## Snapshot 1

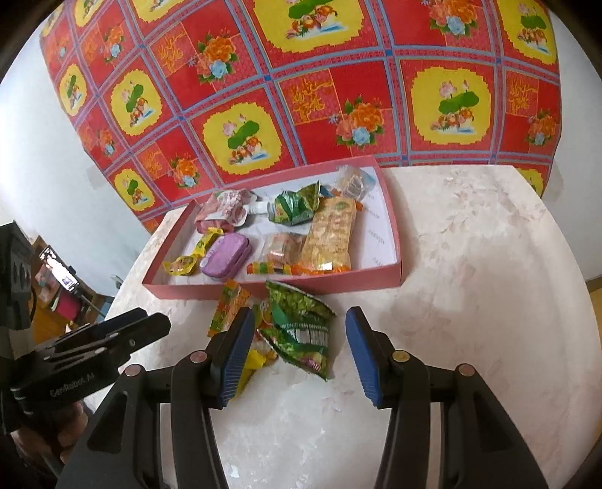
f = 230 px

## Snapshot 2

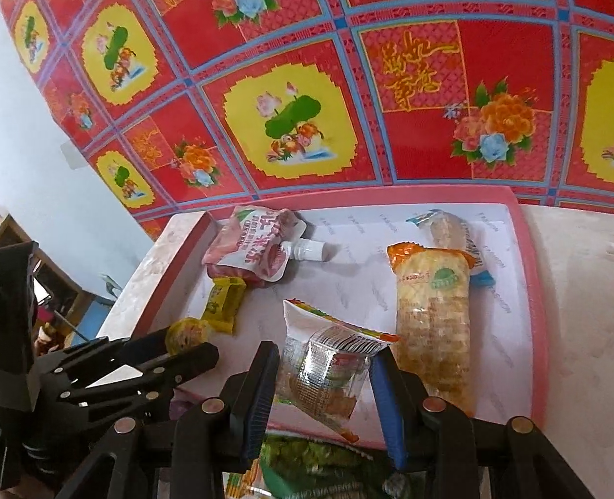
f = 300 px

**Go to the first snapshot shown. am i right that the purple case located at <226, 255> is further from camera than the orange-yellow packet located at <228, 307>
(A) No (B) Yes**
(B) Yes

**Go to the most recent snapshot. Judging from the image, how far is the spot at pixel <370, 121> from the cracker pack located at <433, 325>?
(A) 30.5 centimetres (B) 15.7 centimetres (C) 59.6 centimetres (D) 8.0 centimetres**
(B) 15.7 centimetres

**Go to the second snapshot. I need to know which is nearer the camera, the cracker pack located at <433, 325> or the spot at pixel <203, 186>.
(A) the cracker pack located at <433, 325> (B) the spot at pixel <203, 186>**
(A) the cracker pack located at <433, 325>

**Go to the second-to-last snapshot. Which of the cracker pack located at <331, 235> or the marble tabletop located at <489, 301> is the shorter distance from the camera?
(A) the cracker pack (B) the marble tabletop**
(B) the marble tabletop

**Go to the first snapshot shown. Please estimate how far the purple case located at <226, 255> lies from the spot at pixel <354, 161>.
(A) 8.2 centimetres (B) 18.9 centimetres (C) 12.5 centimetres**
(B) 18.9 centimetres

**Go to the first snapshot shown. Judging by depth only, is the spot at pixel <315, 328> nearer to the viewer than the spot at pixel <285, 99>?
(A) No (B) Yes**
(B) Yes

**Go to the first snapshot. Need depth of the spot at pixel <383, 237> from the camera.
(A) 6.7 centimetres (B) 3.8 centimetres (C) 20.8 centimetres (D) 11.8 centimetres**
(C) 20.8 centimetres

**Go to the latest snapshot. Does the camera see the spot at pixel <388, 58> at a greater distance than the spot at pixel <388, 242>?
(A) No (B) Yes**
(A) No

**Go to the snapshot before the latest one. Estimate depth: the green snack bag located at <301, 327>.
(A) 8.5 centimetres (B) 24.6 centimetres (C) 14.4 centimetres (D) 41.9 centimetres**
(C) 14.4 centimetres

